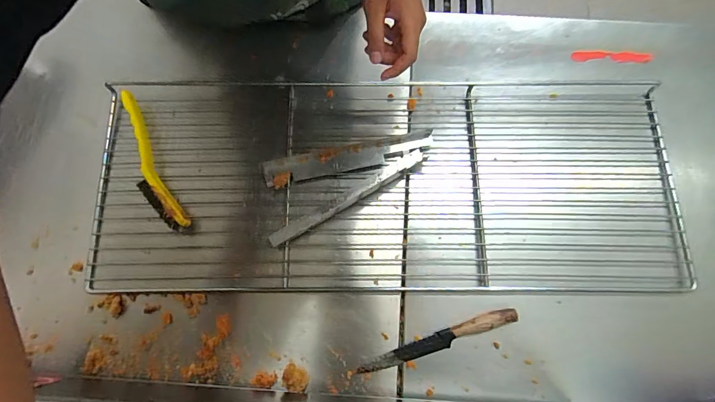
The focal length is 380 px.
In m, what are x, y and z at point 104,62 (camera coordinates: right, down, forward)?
(-0.372, -0.203, 0.558)

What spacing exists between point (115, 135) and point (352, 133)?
14.03 inches

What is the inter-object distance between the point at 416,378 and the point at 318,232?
9.03 inches

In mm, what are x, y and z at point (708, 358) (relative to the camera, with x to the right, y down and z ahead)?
(609, 273, 658)

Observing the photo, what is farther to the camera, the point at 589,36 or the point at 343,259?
the point at 589,36

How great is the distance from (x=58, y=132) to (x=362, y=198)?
42.3 centimetres

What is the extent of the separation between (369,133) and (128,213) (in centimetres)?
36.7

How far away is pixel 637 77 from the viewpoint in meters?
0.579

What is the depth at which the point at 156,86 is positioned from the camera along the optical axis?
1.899ft

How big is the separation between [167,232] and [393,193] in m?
0.323

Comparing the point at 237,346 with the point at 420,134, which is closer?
the point at 237,346

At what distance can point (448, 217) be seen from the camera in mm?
546

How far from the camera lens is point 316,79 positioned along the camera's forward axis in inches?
23.13

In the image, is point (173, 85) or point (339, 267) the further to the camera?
point (173, 85)

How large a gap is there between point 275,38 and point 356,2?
0.144 m

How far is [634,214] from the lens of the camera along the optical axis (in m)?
0.571

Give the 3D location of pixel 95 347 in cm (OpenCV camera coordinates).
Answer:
(-34.0, 19.0, 49.1)

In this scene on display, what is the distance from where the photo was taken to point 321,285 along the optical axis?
51.6 centimetres

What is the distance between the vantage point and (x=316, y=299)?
0.513m

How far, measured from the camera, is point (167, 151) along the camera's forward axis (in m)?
0.568

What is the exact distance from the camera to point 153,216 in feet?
1.750
